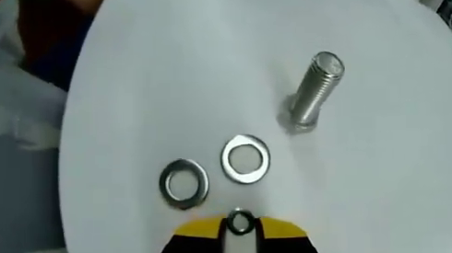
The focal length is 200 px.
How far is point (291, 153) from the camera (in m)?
0.142
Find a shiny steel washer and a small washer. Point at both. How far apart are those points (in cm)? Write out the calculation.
Shiny steel washer: at (243, 139), depth ≈ 14.5 cm
Small washer: at (177, 166), depth ≈ 13.7 cm
Offset across the image ≈ 5.2 cm
Depth offset = 14.5 - 13.7 = 0.8 cm
Straight-line distance = sqrt(offset across the image^2 + depth offset^2) = sqrt(5.2^2 + 0.8^2) = 5.3 cm
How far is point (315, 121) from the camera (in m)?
0.140
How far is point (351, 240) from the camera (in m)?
0.114
